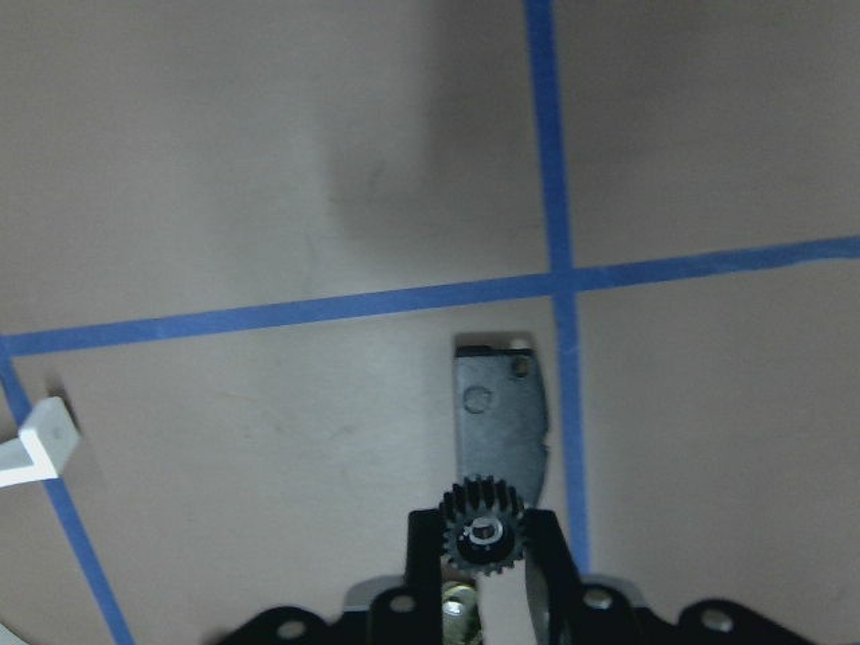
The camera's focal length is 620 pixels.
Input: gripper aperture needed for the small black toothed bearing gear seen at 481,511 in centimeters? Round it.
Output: approximately 2 centimeters
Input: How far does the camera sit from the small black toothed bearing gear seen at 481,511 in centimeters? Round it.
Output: approximately 15 centimeters
